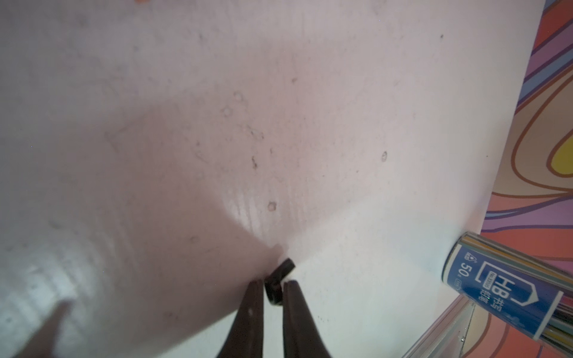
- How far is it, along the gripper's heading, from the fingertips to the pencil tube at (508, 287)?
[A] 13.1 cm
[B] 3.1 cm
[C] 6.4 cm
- C
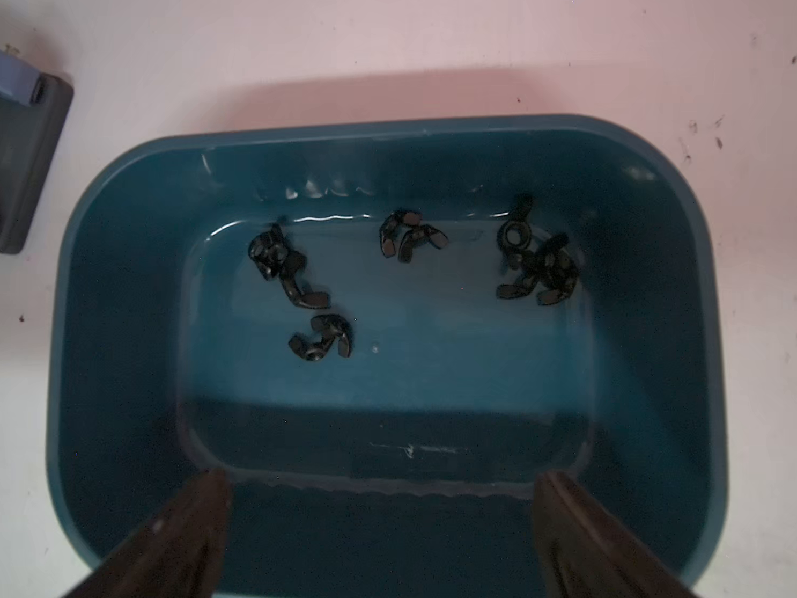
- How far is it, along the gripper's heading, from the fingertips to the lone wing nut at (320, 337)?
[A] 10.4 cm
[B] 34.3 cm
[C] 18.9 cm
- A
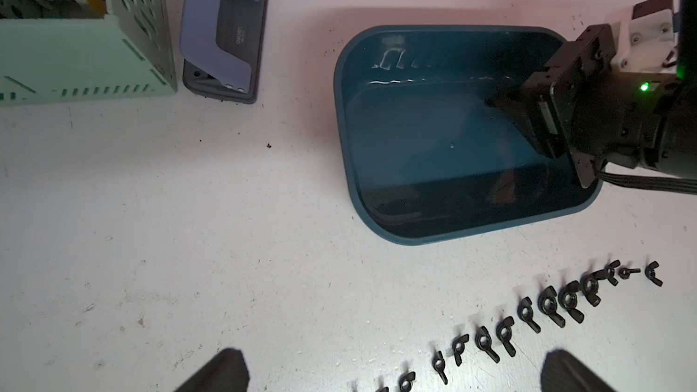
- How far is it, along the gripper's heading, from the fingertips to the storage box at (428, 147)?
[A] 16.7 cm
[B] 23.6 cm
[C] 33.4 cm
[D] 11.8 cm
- B
